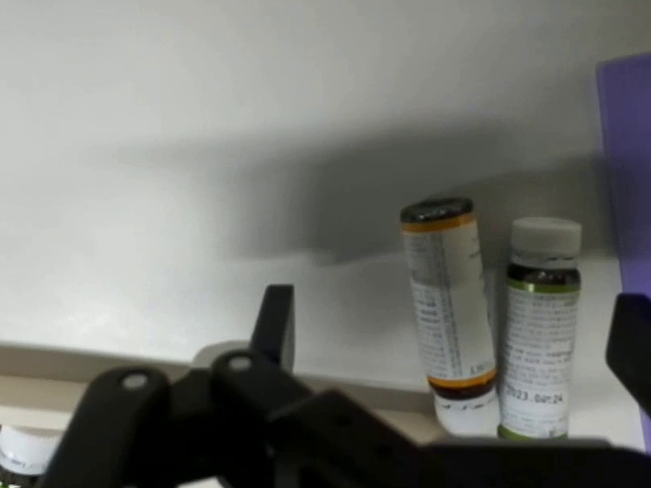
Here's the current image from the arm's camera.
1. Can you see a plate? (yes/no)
no
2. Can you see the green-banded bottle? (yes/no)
yes
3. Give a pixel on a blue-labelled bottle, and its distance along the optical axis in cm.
This photo doesn't show any blue-labelled bottle.
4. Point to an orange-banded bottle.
(447, 299)
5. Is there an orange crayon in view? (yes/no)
no
